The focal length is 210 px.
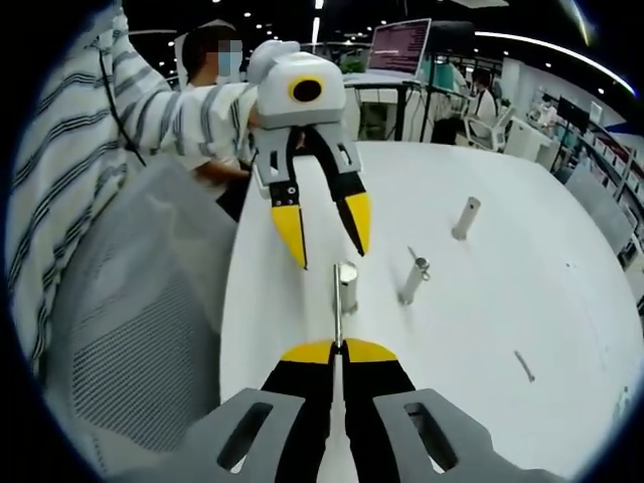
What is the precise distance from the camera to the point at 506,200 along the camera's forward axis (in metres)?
0.35

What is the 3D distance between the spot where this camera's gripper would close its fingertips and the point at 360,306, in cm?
9.1

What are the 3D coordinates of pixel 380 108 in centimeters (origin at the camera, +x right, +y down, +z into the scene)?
(51.6, -147.5, 190.1)

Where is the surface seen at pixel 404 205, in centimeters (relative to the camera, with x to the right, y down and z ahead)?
(11.3, -6.4, 32.3)

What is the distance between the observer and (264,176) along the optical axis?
155mm

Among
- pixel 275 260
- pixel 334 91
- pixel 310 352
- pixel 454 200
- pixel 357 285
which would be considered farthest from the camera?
pixel 454 200

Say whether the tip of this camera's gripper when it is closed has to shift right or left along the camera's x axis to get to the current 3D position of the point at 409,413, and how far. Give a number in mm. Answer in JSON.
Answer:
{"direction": "right", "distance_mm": 20}

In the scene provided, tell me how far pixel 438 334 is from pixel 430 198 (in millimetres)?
238

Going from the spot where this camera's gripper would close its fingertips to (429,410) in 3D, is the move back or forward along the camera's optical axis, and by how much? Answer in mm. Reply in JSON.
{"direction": "back", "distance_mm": 81}

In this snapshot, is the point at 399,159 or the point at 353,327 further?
the point at 399,159

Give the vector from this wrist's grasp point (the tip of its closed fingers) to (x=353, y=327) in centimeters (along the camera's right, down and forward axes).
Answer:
(1.7, 1.7, 7.2)

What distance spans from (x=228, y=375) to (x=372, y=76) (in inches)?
32.18

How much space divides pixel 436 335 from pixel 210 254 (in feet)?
0.95

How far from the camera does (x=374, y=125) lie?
206.7cm

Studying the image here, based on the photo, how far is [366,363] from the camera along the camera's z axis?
0.268 feet

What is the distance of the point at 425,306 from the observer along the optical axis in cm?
20.8

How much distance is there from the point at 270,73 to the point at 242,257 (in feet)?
0.70

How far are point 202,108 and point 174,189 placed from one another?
11.3 centimetres

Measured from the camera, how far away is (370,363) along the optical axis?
8.1 centimetres

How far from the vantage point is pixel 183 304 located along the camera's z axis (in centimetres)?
19.8

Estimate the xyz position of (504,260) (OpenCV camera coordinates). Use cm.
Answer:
(25.6, 2.1, 24.2)

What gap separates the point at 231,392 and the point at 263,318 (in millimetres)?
87

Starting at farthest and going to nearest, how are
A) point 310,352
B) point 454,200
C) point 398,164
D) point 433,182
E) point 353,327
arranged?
point 398,164
point 433,182
point 454,200
point 353,327
point 310,352

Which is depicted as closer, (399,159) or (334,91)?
(334,91)

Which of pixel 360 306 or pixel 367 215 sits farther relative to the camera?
pixel 360 306

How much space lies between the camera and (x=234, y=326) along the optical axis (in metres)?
0.20

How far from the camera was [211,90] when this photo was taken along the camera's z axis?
0.19 meters
